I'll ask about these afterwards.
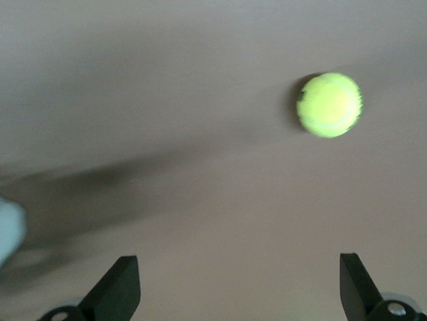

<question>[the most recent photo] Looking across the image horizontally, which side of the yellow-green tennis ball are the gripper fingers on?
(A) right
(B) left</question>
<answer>(B)</answer>
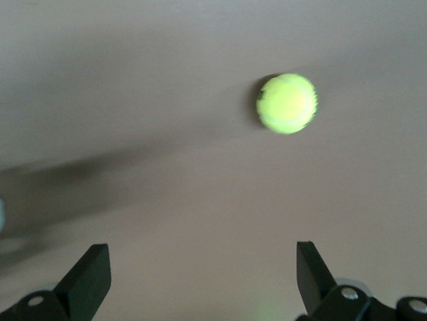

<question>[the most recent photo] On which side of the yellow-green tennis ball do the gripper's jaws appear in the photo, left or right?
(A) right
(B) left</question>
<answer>(B)</answer>
